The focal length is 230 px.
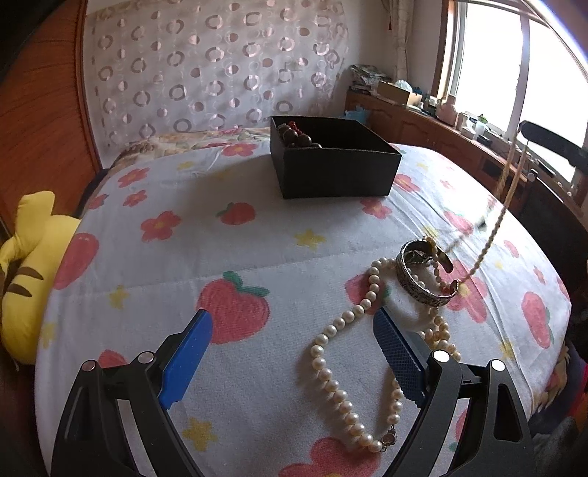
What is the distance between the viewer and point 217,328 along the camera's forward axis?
5.09 inches

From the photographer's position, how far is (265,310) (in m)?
0.142

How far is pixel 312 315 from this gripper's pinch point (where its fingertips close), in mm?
18

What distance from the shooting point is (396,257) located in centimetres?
18.2

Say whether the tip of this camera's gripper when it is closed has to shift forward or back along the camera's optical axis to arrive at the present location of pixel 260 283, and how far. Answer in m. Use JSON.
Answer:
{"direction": "forward", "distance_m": 0.025}

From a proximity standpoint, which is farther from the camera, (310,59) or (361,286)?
(310,59)

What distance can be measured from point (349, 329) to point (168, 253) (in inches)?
5.94

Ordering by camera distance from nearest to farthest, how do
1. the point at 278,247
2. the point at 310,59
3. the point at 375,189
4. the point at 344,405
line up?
the point at 344,405 < the point at 278,247 < the point at 375,189 < the point at 310,59

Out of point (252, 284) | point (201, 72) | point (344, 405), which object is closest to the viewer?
point (344, 405)

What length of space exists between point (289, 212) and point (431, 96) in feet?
6.748

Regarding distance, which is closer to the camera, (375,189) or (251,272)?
(251,272)

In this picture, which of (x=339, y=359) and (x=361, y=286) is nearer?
(x=339, y=359)

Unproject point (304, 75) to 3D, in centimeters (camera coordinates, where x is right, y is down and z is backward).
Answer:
(10.1, -158.4, -160.5)

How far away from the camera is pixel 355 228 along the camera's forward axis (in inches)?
8.02

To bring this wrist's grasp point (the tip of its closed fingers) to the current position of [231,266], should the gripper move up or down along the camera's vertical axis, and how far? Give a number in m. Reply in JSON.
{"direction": "up", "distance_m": 0.022}

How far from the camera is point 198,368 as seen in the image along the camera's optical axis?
0.360 feet

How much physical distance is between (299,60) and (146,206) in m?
2.079

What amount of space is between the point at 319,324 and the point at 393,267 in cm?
8.1

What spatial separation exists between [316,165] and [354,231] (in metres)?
0.071

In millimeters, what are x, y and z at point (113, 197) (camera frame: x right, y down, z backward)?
(-240, -69, -224)

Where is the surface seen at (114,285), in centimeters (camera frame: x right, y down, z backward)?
(-14.5, 2.9, -14.0)

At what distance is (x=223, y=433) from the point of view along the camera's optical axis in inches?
3.34

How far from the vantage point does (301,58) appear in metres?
1.473

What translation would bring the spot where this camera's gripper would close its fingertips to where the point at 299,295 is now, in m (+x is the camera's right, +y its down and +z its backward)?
(0.004, -0.003, -0.020)

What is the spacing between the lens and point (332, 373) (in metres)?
0.114

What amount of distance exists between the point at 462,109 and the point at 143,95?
261.1cm

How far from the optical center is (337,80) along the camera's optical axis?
1.711 metres
